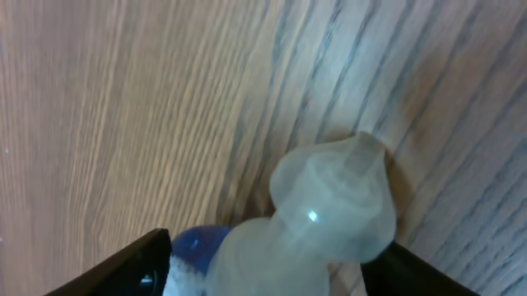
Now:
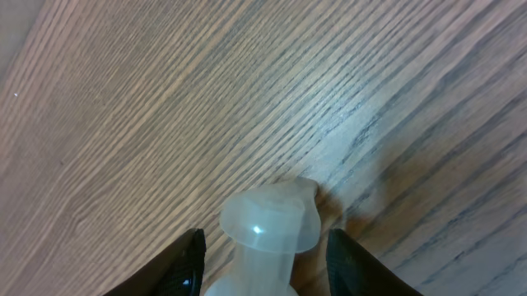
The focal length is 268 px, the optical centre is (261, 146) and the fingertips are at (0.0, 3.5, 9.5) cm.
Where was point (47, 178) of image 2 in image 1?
[60, 211]
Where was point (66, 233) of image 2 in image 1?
[94, 250]
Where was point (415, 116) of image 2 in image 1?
out of view
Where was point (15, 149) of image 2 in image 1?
[28, 197]
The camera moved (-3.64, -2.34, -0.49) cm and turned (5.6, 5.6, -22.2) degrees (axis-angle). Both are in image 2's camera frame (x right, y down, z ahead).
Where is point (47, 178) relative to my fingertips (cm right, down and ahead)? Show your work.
Same point in image 1: (60, 211)
Lens distortion: small
Corrected for the turn = (60, 211) rotated by (-5.6, -5.6, 22.2) degrees = (-4, 150)
Parallax in x = -4 - 47 = -51 px
Pixels from centre = -4 - 261 = -265 px
Depth = (focal length * move right - pixels from centre * move ahead) / parallax = (268 * (-3.64) - (-265) * (-0.49)) / (-51) = (-975.52 - 129.85) / (-51) = -1105.37 / (-51) = 21.7 cm
Right of the camera: about -17.5 cm
Down from the camera: about 2.6 cm
From the fingertips = (right, down, depth) - fingertips = (-17.5, 2.6, 21.7) - (0.0, 3.5, 9.5) = (-17.5, -0.9, 12.2) cm
Would closing now pinch that exact spot? no
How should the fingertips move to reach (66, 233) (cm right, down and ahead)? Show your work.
Same point in image 1: (94, 250)
Lens distortion: small
Corrected for the turn = (94, 250) rotated by (-5.6, -5.6, 22.2) degrees = (13, 205)
Parallax in x = 13 - 66 = -53 px
Pixels from centre = 13 - 261 = -248 px
Depth = (focal length * move right - pixels from centre * move ahead) / parallax = (268 * (-3.64) - (-248) * (-0.49)) / (-53) = (-975.52 - 121.52) / (-53) = -1097.04 / (-53) = 20.7 cm
Right of the camera: about -15.2 cm
Down from the camera: about 6.8 cm
From the fingertips = (right, down, depth) - fingertips = (-15.2, 6.8, 20.7) - (0.0, 3.5, 9.5) = (-15.2, 3.3, 11.2) cm
Would closing now pinch that exact spot? no
